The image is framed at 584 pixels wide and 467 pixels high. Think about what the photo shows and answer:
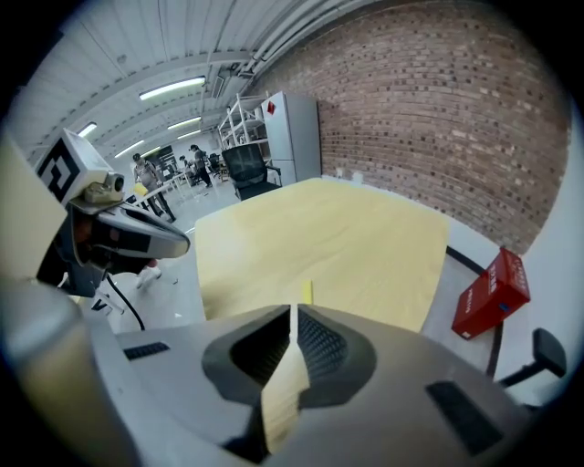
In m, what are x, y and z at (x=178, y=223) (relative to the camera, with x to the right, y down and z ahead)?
(-2.203, -0.221, 2.140)

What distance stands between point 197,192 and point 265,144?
2693 millimetres

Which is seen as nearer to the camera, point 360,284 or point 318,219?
point 360,284

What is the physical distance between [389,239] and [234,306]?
29.7 centimetres

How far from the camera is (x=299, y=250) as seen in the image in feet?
0.823

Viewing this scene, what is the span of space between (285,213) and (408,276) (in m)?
0.310

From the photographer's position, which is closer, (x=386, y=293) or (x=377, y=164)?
(x=386, y=293)

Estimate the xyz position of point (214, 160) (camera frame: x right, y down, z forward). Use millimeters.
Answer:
(-2969, -2800, 4302)

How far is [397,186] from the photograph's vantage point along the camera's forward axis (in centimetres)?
119.5

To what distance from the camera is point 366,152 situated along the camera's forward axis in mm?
1290

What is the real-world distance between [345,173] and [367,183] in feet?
1.093

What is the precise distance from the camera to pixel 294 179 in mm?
1701

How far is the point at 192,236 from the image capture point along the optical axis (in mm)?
1725

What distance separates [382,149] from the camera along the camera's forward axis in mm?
1128

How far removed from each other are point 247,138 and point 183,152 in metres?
3.746

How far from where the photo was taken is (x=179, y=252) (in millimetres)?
128

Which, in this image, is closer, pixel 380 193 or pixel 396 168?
pixel 380 193

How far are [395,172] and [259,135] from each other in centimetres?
301.4

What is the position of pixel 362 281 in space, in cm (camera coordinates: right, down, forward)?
(9.7, 6.6, 18.1)

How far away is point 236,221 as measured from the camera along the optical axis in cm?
37.6

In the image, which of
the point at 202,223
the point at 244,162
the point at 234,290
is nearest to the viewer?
the point at 234,290

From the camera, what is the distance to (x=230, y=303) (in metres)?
0.176

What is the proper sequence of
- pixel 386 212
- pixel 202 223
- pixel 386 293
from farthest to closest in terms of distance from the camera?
pixel 202 223
pixel 386 212
pixel 386 293
